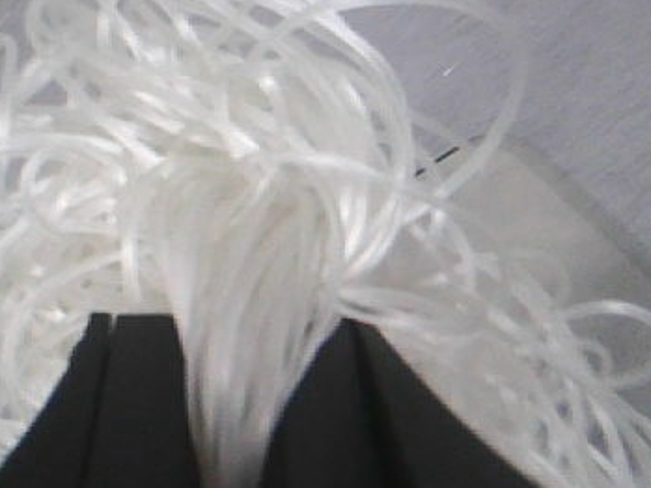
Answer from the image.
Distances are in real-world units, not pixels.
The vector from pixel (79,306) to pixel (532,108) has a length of 31.8 cm.
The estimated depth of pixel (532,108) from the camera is 45.0 cm.
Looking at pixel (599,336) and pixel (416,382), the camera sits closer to pixel (416,382).
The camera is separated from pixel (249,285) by 11.2 cm.
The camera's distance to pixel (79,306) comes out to 17.9 cm.
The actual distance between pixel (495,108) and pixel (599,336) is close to 14.4 cm.
